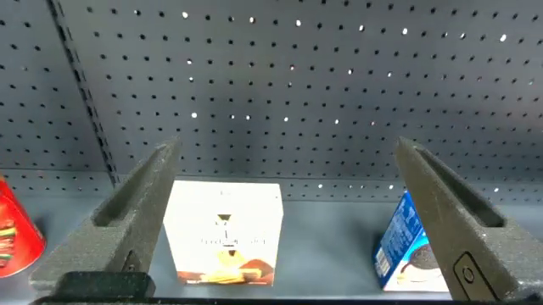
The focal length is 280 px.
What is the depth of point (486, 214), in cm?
8.1
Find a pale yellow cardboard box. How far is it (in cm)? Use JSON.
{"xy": [224, 232], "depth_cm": 29.0}
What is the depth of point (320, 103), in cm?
37.6
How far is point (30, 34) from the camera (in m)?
0.302
